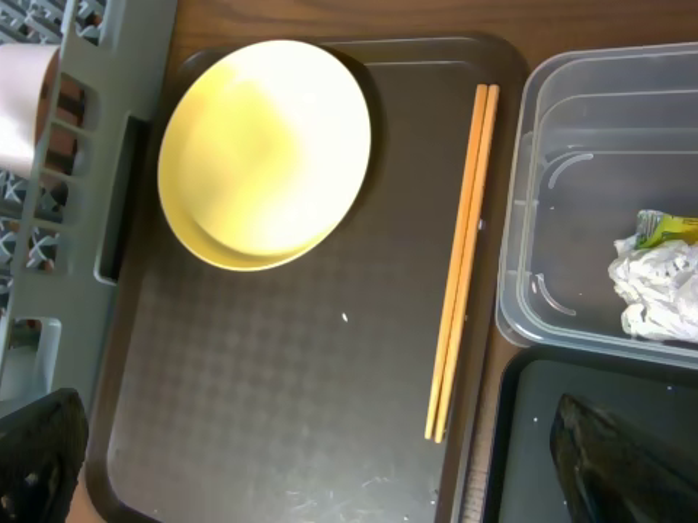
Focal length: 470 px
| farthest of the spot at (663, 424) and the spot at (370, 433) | the spot at (370, 433) |
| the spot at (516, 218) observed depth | 30.4 cm |
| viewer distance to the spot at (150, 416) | 37.4 cm |
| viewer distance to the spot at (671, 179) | 28.4 cm |
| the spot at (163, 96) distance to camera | 41.8 cm |
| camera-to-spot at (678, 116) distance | 27.5 cm |
